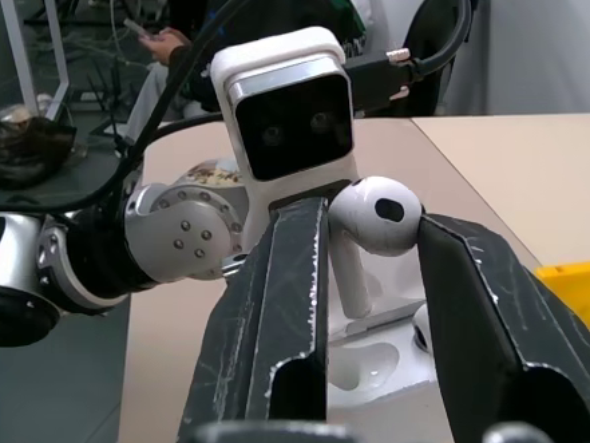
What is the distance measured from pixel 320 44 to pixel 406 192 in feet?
0.288

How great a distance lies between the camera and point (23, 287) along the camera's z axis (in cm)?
30.3

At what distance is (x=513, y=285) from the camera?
6.8cm

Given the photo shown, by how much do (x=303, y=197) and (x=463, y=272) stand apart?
125 millimetres

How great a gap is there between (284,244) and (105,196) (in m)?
0.224

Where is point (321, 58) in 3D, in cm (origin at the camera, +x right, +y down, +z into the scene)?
(0.9, -5.4, 17.1)

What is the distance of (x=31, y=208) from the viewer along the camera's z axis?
1.044 ft

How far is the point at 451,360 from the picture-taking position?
79 mm

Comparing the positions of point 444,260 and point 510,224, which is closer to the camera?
point 444,260

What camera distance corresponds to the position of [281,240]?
0.076m

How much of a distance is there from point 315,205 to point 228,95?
96mm

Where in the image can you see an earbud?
[371,222]

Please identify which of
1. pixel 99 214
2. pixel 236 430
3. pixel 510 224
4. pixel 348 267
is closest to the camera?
pixel 236 430

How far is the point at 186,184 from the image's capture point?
0.270m

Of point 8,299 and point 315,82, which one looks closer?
point 315,82

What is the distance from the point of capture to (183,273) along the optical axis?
29.5 cm

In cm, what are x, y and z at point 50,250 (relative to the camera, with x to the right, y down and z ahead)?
(-13.4, 1.6, 30.3)

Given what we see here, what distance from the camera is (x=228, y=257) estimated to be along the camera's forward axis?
0.931 ft
